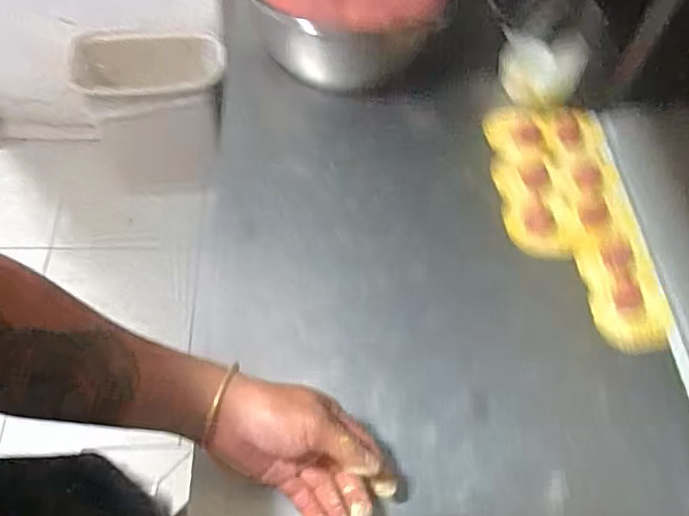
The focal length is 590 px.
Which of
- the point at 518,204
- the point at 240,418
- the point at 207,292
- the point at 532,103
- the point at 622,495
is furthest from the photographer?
the point at 207,292

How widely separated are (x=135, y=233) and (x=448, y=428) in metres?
1.292

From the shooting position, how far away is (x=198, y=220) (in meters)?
1.609

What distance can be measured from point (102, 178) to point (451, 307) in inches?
52.01

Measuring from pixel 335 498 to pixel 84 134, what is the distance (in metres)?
1.436

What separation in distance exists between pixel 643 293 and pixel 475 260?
19.3 cm

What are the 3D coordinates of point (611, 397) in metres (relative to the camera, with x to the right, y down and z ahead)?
(0.255, 0.134, 0.557)

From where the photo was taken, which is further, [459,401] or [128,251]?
[128,251]

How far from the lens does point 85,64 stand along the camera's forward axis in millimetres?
1467

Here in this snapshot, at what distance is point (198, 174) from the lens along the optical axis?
1.582m

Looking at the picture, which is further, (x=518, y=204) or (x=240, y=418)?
(x=518, y=204)

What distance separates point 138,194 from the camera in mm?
1628

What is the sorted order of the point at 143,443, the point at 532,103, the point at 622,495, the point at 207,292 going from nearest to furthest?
the point at 622,495 < the point at 532,103 < the point at 143,443 < the point at 207,292

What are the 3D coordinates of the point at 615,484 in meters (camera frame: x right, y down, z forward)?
(0.245, 0.206, 0.527)

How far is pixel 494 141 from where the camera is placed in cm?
73.6

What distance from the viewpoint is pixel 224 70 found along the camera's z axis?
55.41 inches

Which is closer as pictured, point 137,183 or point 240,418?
point 240,418

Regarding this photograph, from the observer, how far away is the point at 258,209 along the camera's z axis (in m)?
1.574

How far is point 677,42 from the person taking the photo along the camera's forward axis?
728mm

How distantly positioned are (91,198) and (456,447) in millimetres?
1398

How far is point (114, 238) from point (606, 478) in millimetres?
1424

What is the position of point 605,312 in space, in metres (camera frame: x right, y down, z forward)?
(0.280, 0.059, 0.626)

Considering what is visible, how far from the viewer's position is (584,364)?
0.578 m
